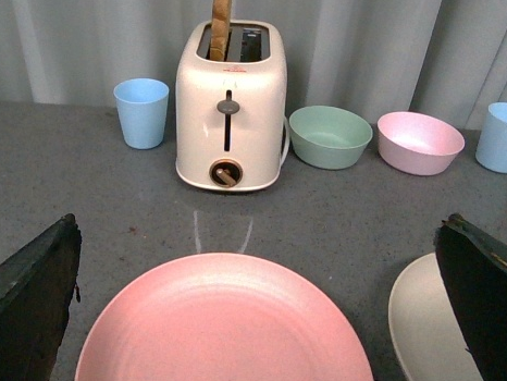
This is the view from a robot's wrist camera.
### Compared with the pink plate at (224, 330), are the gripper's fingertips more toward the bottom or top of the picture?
top

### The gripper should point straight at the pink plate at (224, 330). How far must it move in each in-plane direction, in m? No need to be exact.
0.00 meters left / 0.28 meters down

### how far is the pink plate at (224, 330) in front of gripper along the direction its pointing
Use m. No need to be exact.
0.18 meters

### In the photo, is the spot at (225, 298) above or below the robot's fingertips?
below

